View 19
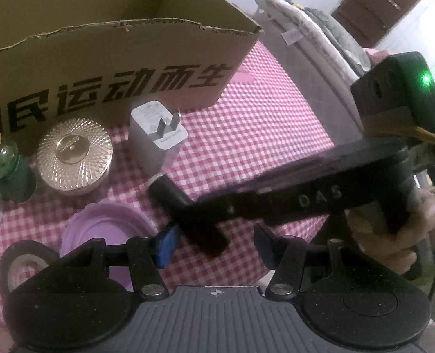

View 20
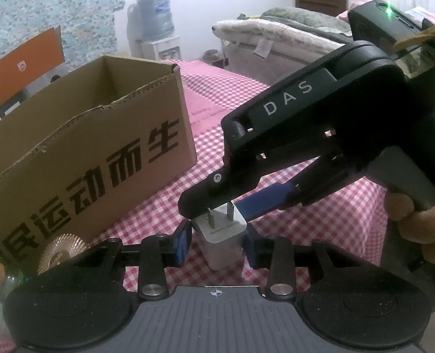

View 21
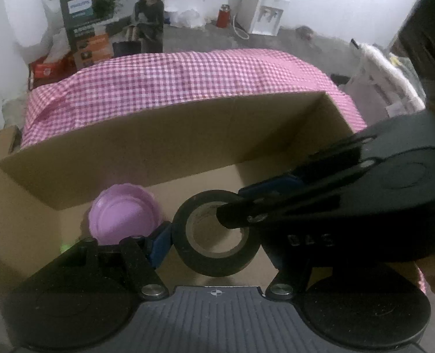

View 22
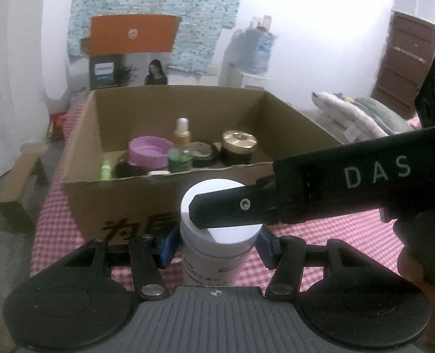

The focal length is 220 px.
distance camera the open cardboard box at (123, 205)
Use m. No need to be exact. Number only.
0.14
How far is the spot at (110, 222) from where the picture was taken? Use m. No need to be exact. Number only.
0.15
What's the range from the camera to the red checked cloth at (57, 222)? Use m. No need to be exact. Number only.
0.20
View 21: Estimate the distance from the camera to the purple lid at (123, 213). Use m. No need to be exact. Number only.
0.20
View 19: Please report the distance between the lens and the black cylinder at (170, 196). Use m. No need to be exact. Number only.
0.16
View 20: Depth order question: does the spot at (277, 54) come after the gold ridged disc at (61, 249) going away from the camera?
yes
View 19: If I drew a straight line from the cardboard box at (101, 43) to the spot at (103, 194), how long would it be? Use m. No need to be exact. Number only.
0.11
